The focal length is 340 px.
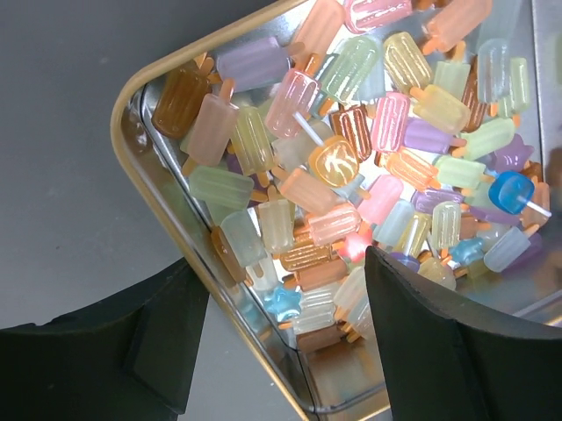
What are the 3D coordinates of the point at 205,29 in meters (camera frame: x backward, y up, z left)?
(-0.135, 0.072, 0.032)

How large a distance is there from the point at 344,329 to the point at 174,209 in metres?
0.121

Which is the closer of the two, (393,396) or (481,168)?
(393,396)

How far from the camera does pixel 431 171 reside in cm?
16.5

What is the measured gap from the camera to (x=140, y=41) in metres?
0.133

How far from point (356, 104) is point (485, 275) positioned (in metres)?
0.127

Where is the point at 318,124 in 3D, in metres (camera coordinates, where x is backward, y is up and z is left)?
(-0.144, 0.037, -0.014)

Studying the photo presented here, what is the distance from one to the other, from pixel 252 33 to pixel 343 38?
3.7 cm

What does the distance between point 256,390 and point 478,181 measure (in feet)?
0.616

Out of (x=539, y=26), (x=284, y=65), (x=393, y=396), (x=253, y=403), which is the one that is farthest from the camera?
(x=253, y=403)

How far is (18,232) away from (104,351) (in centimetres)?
12.5

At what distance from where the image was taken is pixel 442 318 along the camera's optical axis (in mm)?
74

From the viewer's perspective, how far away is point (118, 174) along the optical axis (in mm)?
152

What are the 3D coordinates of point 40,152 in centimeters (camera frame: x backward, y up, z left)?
(-14.2, 2.5, 10.2)

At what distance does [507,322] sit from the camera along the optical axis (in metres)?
0.069

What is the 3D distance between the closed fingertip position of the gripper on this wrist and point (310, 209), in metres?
0.024

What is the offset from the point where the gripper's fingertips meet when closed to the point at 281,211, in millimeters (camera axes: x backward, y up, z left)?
(-6, 19, 3)

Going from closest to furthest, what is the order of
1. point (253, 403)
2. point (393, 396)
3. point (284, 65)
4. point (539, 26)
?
1. point (393, 396)
2. point (284, 65)
3. point (539, 26)
4. point (253, 403)

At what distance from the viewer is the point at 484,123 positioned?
16.3 cm

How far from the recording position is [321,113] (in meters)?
0.144

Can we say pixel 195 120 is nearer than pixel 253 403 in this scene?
Yes

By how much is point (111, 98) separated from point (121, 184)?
0.037 metres

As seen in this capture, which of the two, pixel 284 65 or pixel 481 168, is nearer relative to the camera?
pixel 284 65

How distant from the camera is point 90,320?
71mm

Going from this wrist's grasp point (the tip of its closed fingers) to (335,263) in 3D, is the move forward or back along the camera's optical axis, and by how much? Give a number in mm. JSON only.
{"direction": "forward", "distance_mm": 26}

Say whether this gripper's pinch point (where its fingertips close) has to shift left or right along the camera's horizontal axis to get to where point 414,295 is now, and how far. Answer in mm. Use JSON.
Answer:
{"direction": "right", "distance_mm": 33}

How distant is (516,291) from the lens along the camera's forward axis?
0.187 meters
